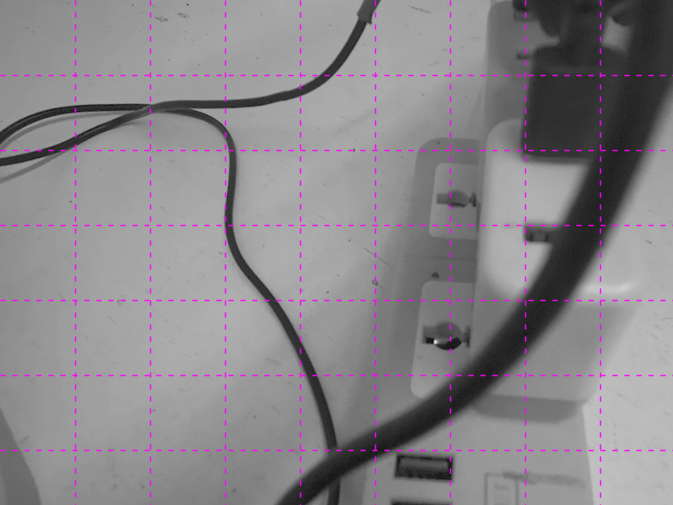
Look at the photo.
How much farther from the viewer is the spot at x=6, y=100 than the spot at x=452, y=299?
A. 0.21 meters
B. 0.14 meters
B.
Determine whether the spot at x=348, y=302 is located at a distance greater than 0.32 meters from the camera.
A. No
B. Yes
A.
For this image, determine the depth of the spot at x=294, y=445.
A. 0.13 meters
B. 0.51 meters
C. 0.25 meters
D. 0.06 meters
A.
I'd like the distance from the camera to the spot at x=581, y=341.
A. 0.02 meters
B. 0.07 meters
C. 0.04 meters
B.
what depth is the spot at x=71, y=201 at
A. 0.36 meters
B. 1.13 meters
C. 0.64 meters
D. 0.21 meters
D.
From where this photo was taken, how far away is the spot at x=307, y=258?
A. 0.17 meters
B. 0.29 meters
A.
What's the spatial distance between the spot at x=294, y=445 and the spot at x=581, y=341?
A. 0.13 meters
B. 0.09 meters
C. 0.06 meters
B.
